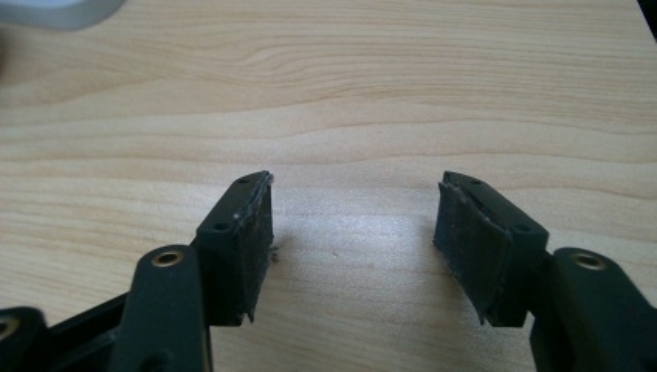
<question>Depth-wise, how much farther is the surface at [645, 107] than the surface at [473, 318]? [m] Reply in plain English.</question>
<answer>Around 0.035m deeper.</answer>
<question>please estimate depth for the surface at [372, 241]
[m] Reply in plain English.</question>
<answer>About 0.109m from the camera.</answer>
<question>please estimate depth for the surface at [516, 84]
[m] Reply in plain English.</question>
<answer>It's about 0.140m away.</answer>
